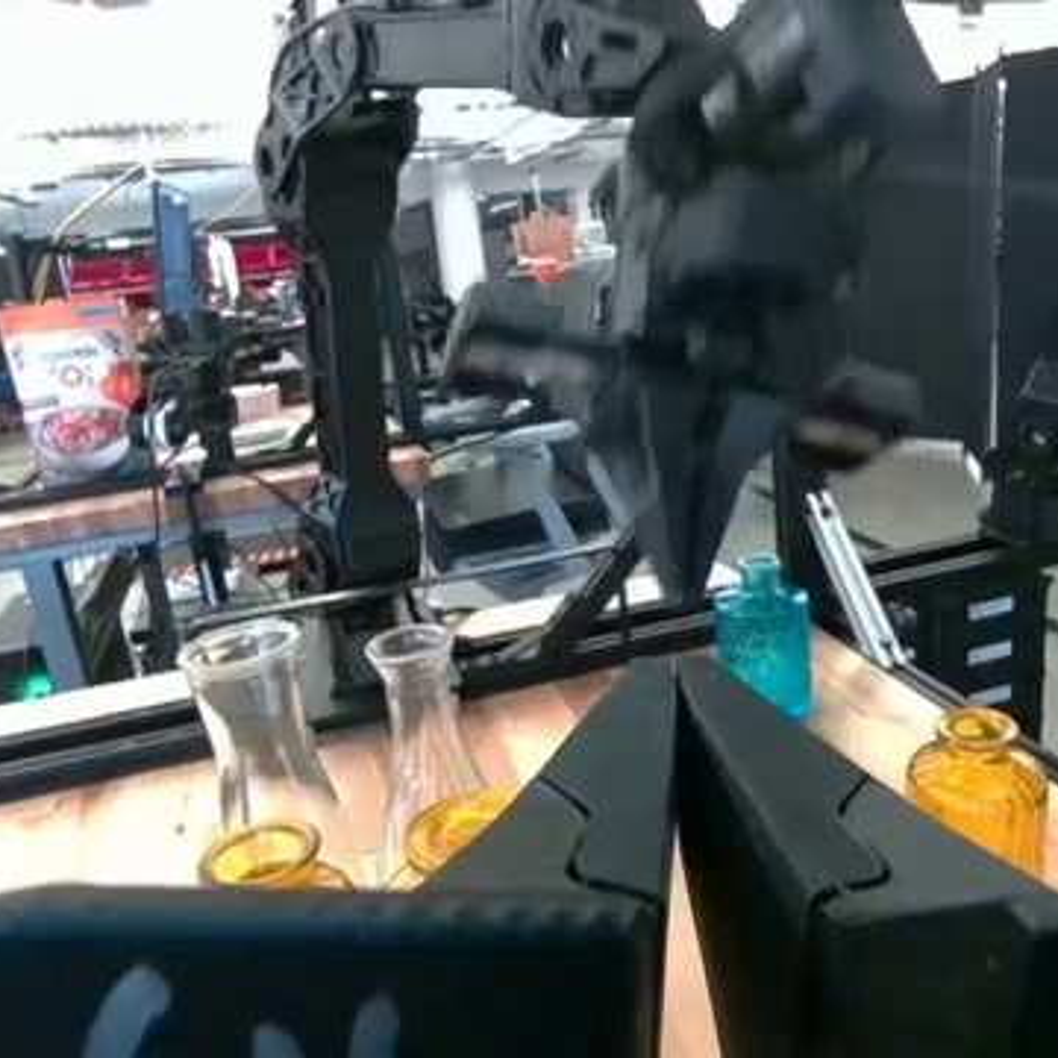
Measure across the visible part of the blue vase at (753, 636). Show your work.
Real span ≈ 6.1 cm
Opposite edges: (718, 636), (809, 636)
Span in the image = 809 - 718 = 91 px
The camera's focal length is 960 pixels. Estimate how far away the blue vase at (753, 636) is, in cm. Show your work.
Depth = focal length × real span / span in the image = 960 × 6.1 / 91 = 64.4 cm
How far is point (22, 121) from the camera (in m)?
4.512
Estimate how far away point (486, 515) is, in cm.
230.0
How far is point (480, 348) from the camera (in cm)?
33.6
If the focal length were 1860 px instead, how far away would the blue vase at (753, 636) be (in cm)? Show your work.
Depth = focal length × real span / span in the image = 1860 × 6.1 / 91 = 124.7 cm
